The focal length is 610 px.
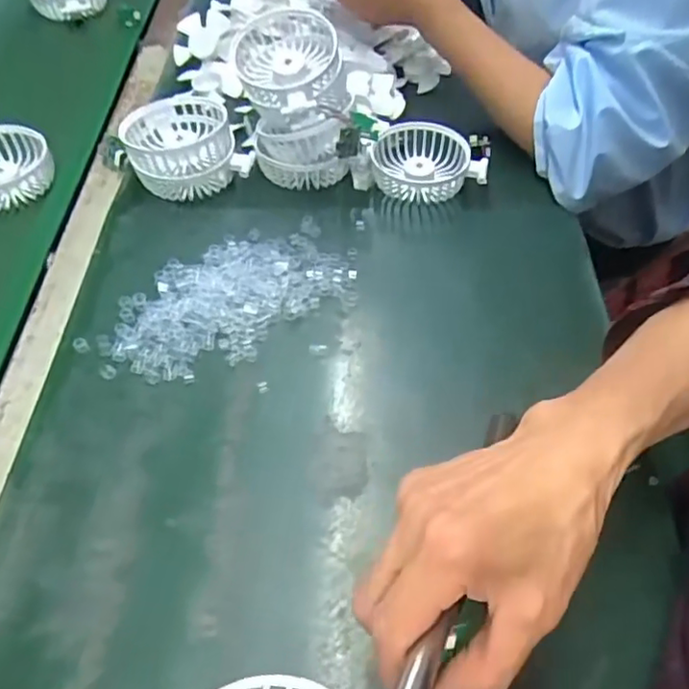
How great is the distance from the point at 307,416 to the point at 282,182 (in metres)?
0.24

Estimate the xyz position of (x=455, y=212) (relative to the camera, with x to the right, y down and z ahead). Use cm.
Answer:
(10.0, -11.8, 54.3)

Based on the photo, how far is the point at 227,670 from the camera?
1.089 ft

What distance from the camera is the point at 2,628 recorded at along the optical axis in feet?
1.14

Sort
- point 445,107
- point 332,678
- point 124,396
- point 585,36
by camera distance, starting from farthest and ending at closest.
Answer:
1. point 445,107
2. point 585,36
3. point 124,396
4. point 332,678

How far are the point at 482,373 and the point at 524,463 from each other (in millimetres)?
197

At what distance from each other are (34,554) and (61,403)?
0.10 meters

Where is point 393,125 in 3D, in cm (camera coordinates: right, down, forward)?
(4.7, -20.6, 57.4)

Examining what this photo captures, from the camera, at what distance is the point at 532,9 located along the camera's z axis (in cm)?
56.8

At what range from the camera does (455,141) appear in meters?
0.56

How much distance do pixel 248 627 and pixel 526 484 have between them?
0.19m

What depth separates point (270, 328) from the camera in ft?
1.52

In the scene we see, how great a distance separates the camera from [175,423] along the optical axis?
0.42 meters

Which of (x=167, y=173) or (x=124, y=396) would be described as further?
(x=167, y=173)

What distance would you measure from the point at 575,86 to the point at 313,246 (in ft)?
0.86

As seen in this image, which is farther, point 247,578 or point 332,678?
point 247,578

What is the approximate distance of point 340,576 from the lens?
35.5cm

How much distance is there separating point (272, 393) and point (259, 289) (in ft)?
0.29

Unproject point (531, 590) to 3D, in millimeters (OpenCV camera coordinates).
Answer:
(73, 95, 231)

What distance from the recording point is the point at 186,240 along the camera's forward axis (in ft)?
1.70

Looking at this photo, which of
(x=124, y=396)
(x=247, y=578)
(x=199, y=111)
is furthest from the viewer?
(x=199, y=111)

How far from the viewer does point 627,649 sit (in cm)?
32.2

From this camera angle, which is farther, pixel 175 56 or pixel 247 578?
pixel 175 56
